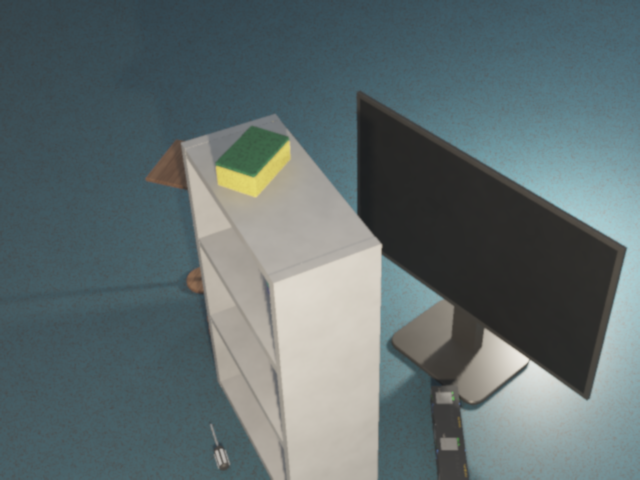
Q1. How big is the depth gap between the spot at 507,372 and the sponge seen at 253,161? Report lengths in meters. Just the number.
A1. 0.45

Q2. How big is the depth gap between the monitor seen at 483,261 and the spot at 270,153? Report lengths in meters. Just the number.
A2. 0.30

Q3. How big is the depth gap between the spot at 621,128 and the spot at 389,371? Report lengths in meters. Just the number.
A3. 0.53

